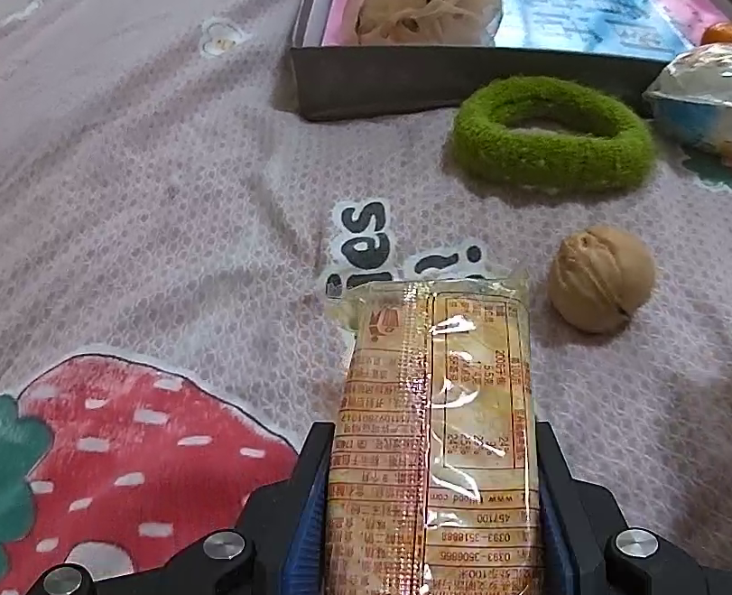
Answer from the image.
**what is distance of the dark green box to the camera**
not in the image

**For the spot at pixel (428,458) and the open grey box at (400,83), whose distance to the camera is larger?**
the open grey box at (400,83)

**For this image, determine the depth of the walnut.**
14.5 cm

